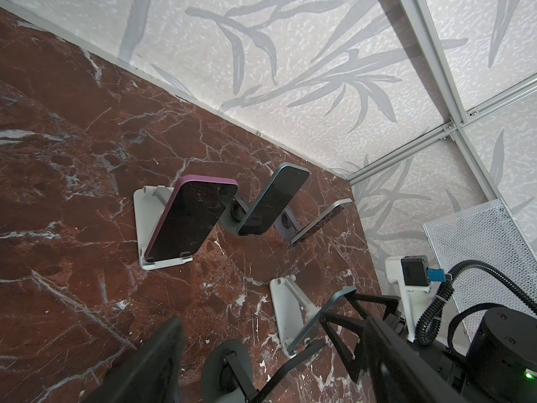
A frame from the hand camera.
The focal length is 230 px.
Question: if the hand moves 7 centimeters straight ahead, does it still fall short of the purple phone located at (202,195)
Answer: yes

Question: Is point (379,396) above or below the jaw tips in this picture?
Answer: below

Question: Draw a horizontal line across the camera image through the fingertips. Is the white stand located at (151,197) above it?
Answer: yes

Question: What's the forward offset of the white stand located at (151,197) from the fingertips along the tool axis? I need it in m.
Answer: 0.241 meters

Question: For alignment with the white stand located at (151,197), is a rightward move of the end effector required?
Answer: no

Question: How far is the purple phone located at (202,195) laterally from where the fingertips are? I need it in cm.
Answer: left 7.5 centimeters

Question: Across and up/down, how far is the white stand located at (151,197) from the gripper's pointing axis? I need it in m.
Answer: left 0.178 meters; down 0.058 meters

